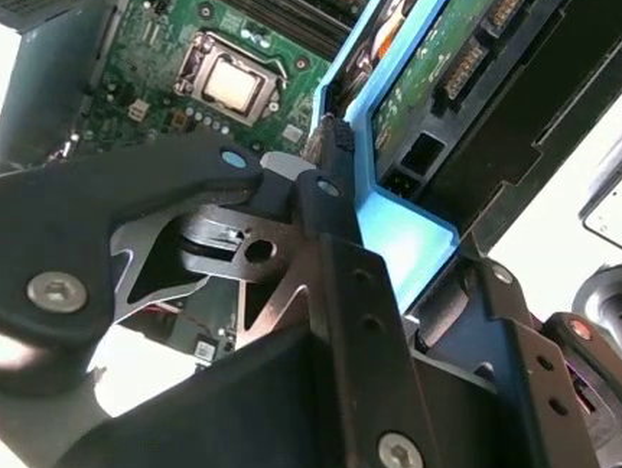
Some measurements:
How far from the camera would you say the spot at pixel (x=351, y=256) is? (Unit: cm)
Approximately 9.2cm.

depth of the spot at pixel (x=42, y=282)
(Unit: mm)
67mm from the camera.

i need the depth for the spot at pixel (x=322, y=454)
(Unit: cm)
Depth: 6.5cm.

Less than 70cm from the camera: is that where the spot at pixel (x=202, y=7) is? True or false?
true

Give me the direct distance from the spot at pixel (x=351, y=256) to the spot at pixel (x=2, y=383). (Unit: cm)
About 5.0cm, straight-line.

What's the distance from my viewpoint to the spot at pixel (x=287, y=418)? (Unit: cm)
That's 6.8cm.

